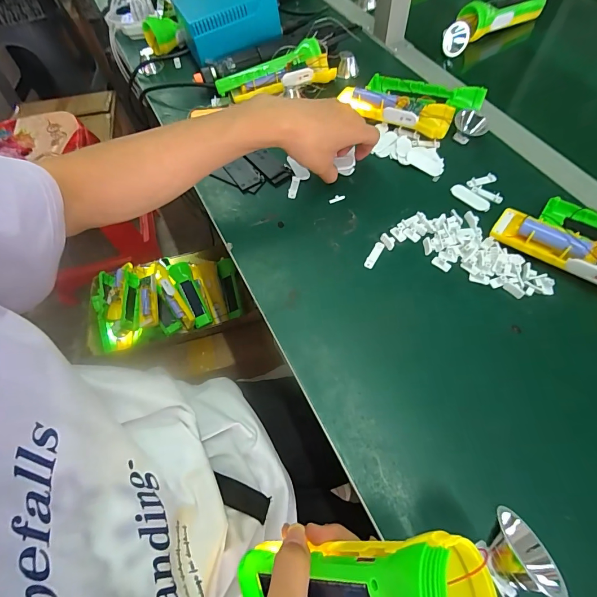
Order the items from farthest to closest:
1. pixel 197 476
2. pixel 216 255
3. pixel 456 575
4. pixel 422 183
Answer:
pixel 216 255 > pixel 422 183 > pixel 197 476 > pixel 456 575

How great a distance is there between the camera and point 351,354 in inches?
13.66

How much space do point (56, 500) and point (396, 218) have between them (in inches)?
15.71

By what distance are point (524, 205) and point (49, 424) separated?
51.0 centimetres

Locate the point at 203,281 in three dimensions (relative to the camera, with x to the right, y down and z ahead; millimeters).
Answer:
(-240, -42, 865)

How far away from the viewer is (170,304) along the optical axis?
0.811 metres

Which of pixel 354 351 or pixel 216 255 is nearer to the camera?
pixel 354 351

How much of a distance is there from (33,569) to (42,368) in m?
0.113

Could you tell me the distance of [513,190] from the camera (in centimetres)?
42.6

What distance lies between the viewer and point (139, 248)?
1251mm

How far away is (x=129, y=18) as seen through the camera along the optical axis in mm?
656

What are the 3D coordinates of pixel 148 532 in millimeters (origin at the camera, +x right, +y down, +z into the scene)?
(-109, 169, 248)

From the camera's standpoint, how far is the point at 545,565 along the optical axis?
0.184 meters

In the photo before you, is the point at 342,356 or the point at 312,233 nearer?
the point at 342,356

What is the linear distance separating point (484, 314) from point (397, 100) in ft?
1.044

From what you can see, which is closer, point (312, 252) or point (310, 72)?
point (312, 252)

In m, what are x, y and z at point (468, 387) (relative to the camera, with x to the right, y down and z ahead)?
(0.158, 0.083, 0.319)

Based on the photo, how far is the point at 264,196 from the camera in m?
0.446

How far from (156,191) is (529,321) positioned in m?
0.400

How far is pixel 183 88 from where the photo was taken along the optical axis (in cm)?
54.9

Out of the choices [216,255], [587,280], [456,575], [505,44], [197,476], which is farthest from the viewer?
[216,255]

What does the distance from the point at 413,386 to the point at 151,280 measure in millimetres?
692

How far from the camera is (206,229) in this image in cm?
134.8
